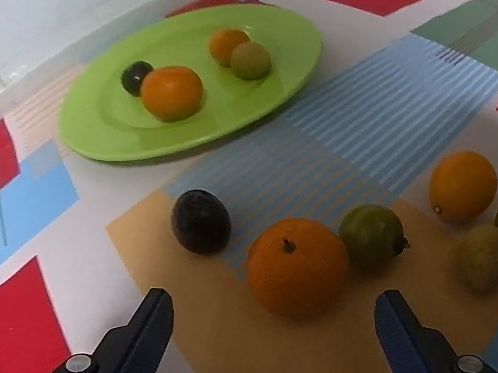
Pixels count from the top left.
Q: If a plate must go to the left of both the dark round fruit near (x=201, y=222) and the green fruit near (x=372, y=237) in the image, which one must it go beside, the green fruit near (x=372, y=237) or the dark round fruit near (x=201, y=222)?
A: the dark round fruit
Q: Which way does the green fruit near (x=372, y=237) slide in the picture if it's pulled toward the stemmed orange near (x=296, y=268), left or right?
A: left
Q: If the stemmed orange near (x=296, y=268) were shoved straight toward the dark round fruit near (x=201, y=222), which way would it slide in the camera's view, left or right?
A: left
